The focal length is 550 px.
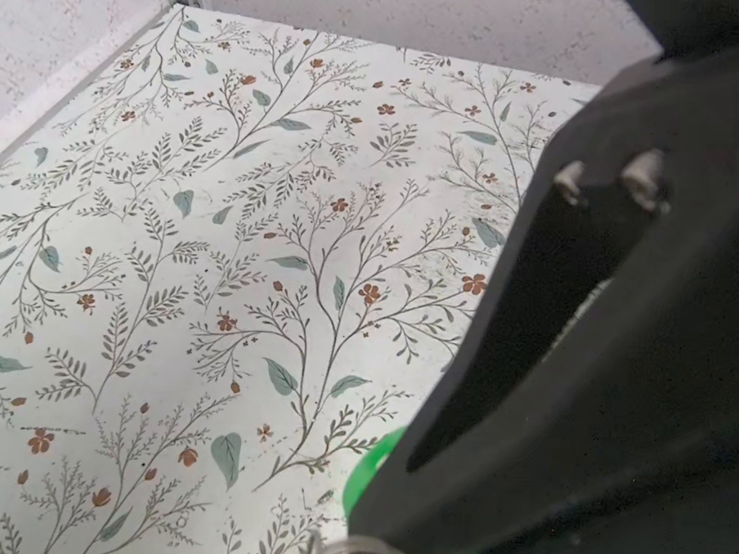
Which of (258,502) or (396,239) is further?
(396,239)

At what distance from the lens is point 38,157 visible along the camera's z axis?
497 millimetres

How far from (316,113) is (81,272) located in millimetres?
258

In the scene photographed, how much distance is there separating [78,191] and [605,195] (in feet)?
1.601

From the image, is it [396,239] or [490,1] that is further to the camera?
[490,1]

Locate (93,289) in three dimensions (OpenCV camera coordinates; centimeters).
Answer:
(-21.5, 0.9, 40.1)

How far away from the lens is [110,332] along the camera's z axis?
37.7 cm

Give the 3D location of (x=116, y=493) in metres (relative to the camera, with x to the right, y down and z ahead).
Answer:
(-0.154, 0.123, 0.306)

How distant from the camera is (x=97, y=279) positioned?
40.7 centimetres

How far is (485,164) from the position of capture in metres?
0.494

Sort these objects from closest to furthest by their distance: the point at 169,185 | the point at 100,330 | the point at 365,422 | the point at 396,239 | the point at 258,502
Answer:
the point at 258,502 → the point at 365,422 → the point at 100,330 → the point at 396,239 → the point at 169,185

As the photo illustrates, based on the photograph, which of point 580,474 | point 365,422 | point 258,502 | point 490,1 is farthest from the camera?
point 490,1

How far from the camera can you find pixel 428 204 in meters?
0.462

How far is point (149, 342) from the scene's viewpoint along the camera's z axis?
0.373 m

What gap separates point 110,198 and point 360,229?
22.0 centimetres

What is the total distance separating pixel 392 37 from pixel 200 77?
9.26 inches

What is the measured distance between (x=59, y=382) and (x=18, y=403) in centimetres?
2.9

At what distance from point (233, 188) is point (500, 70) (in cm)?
28.9

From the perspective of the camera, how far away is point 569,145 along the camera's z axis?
0.097 m

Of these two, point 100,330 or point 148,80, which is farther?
point 148,80

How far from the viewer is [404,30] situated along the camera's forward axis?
666mm

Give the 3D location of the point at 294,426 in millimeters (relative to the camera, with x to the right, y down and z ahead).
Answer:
(-50, 89, 339)

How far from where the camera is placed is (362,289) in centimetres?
40.7
